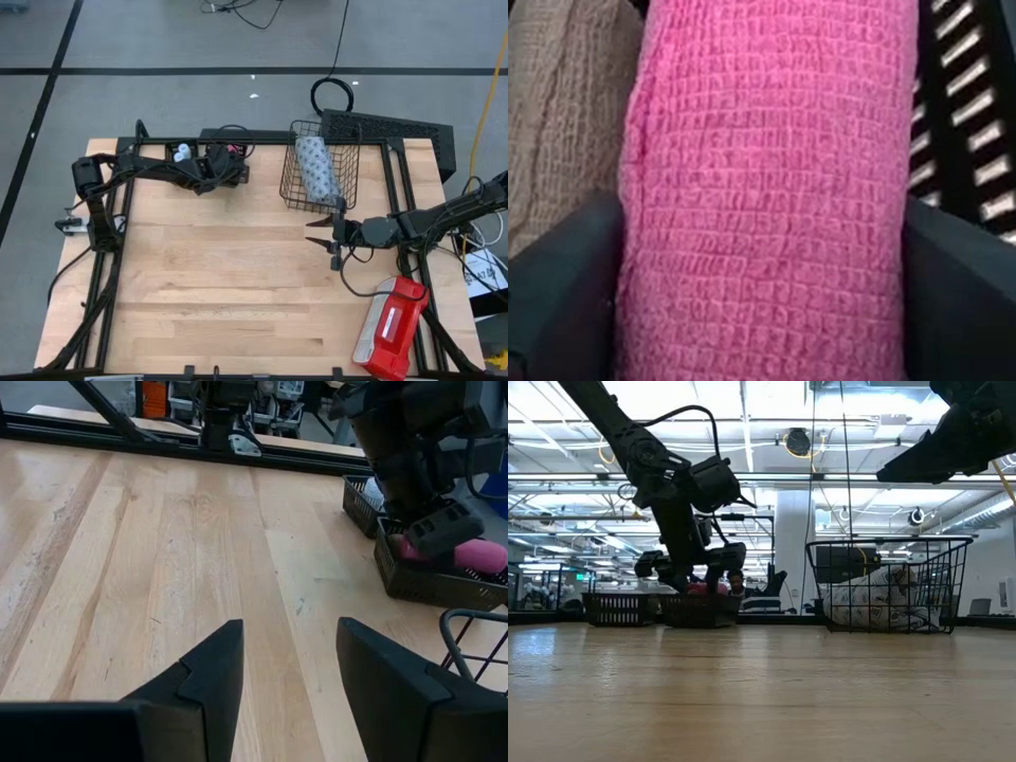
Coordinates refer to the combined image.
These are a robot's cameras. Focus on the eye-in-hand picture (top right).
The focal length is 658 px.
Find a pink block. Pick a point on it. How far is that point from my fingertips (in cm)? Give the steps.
Where the fingertips would meet: at (751, 214), depth ≈ 11.0 cm
Pink block: at (776, 73), depth ≈ 9.1 cm
Forward = object depth - fingertip depth = 9.1 - 11.0 = -1.9 cm
Right of the fingertips ≈ 0.2 cm
Down from the fingertips ≈ -2.3 cm
Straight-line distance = √(forward² + right² + down²) = √((-1.9)² + 0.2² + (-2.3)²) = 3.0 cm
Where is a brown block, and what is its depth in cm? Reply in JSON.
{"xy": [552, 132], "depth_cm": 11.5}
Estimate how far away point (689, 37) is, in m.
0.097
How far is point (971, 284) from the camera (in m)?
0.075
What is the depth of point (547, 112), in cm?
11.7
